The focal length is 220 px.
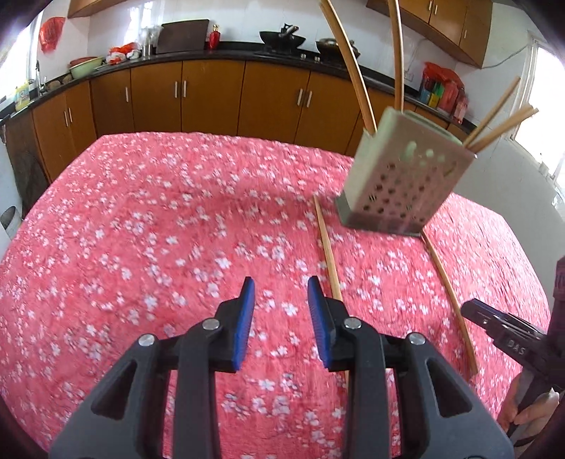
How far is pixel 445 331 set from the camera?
0.168 metres

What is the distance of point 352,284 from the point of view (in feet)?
0.638

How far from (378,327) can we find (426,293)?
0.086m

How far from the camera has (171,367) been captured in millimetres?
61

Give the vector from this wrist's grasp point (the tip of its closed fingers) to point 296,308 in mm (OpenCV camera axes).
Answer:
(12, 28, 39)

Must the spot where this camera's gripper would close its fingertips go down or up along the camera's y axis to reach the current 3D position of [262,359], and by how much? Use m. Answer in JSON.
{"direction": "down", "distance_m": 0.057}

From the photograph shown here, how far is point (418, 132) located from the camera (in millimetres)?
155

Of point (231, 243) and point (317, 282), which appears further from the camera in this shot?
point (231, 243)

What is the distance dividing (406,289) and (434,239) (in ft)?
0.437

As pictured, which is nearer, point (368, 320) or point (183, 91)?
point (368, 320)

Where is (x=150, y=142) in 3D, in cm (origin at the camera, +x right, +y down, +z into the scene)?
(-22.9, -15.3, 30.6)

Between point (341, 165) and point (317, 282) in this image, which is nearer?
point (317, 282)

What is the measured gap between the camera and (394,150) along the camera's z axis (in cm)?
17.4

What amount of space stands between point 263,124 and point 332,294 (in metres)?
1.316

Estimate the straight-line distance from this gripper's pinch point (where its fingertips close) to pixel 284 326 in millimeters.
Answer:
47

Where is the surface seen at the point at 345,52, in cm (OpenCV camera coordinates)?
(5.8, -16.0, 14.0)

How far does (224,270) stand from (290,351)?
86 millimetres

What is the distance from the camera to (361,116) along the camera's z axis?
123.0cm

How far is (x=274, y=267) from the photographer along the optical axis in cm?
19.3

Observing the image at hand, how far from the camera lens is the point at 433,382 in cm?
4.5

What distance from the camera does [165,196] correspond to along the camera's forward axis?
228mm

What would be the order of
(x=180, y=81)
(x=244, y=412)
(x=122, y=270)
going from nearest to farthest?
(x=244, y=412)
(x=122, y=270)
(x=180, y=81)

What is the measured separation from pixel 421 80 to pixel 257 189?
7.408ft

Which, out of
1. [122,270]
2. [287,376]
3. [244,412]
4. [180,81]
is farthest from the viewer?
[180,81]

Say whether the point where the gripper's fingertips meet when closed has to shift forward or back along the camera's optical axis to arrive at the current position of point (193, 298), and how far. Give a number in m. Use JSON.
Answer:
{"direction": "forward", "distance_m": 0.026}

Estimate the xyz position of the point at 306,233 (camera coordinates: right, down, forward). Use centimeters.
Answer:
(2.6, 0.3, 22.9)

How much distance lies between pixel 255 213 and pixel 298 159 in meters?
0.152
